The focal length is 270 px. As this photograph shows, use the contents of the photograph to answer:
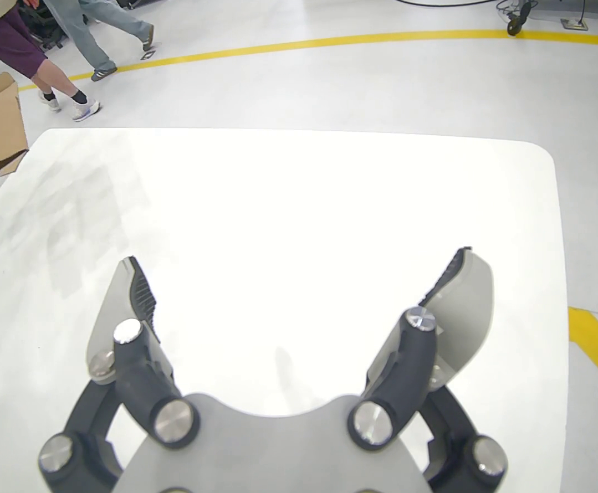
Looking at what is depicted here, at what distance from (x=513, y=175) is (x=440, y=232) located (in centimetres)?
11.5

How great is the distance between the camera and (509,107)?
1080mm

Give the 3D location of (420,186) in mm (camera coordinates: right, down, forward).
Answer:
(144, -71, 317)

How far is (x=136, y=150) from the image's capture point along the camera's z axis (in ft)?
1.53

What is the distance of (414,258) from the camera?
28.4 centimetres

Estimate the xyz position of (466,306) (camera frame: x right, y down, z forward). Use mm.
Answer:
(49, 17, 78)

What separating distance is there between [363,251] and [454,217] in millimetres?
108

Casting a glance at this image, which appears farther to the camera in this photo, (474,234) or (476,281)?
(474,234)

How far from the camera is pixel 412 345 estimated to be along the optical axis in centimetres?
7.4

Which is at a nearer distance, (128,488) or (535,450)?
(128,488)

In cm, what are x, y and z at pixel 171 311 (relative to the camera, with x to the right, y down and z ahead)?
(-16.0, 8.0, 31.8)

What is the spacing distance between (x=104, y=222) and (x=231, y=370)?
32.7 centimetres

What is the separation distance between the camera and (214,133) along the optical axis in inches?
17.25

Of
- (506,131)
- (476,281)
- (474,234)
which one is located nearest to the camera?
(476,281)

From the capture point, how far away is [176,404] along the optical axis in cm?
5.8

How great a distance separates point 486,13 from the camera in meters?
1.41

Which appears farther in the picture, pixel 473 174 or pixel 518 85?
pixel 518 85

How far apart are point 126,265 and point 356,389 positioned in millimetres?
226

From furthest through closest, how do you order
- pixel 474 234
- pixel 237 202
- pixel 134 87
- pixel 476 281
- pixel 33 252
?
pixel 134 87
pixel 33 252
pixel 237 202
pixel 474 234
pixel 476 281

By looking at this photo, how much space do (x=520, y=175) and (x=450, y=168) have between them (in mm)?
75

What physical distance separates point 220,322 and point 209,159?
26.1 centimetres

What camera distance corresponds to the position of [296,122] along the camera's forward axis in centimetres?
129.5

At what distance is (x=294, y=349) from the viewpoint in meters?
0.27
